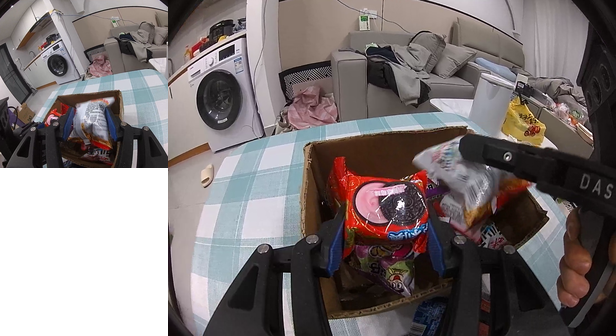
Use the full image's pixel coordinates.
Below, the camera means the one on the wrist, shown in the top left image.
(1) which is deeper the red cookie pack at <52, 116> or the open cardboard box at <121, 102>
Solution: the red cookie pack
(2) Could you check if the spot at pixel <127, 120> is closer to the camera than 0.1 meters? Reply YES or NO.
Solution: NO
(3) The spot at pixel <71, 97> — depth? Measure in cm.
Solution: around 23 centimeters
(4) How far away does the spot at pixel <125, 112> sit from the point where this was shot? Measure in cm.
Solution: around 21 centimeters
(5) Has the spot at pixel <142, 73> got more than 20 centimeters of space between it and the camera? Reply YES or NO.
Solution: YES
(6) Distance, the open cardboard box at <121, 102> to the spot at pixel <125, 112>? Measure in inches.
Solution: around 4 inches
